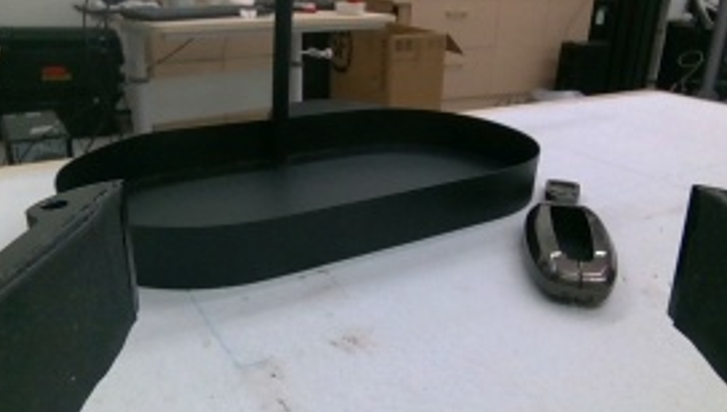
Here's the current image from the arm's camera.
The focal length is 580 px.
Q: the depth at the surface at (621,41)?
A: Roughly 1.509 m.
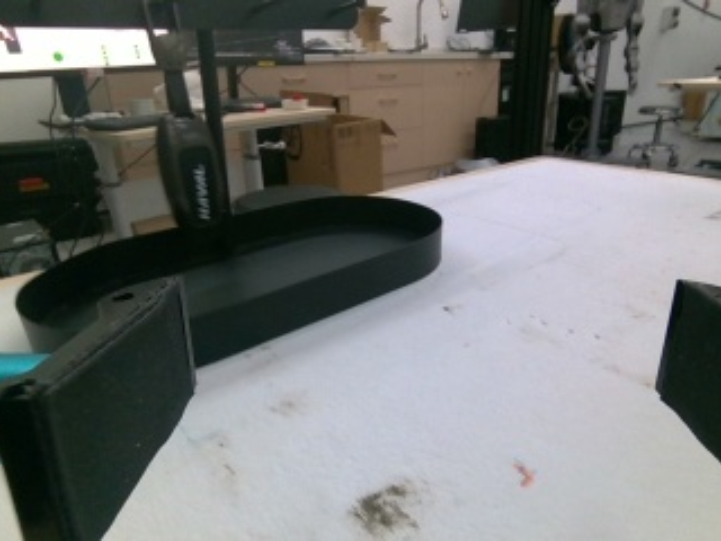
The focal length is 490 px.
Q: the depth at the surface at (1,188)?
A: Roughly 2.173 m.
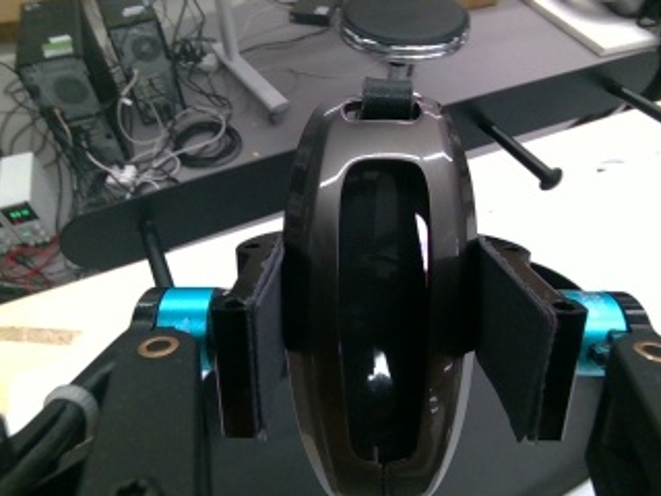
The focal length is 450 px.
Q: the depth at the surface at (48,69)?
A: Roughly 1.151 m.
